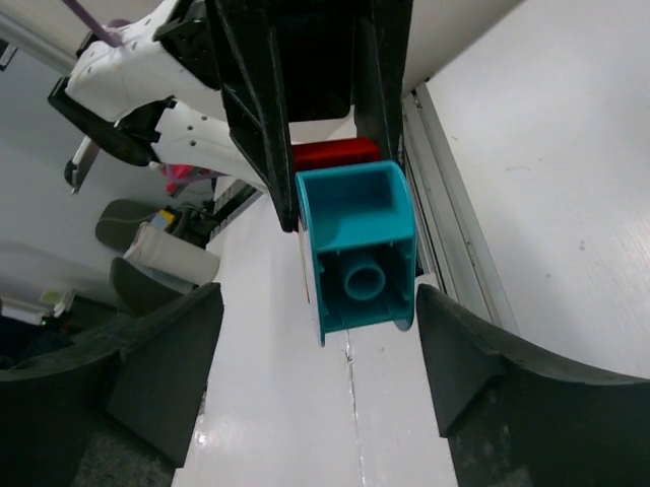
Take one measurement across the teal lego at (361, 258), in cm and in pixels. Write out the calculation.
Real size ~ 5.1 cm
Edge pixels: (349, 166), (370, 324)
Apparent size = sqrt((370 - 349)**2 + (324 - 166)**2) = 159 px
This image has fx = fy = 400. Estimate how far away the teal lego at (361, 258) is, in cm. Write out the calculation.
Distance from the camera = focal length * real size / apparent size = 400 * 5.1 / 159 = 12.8 cm
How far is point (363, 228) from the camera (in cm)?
11.8
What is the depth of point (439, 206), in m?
0.529
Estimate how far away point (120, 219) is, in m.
2.592
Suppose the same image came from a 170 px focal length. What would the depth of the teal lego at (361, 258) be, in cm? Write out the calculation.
Distance from the camera = focal length * real size / apparent size = 170 * 5.1 / 159 = 5.5 cm
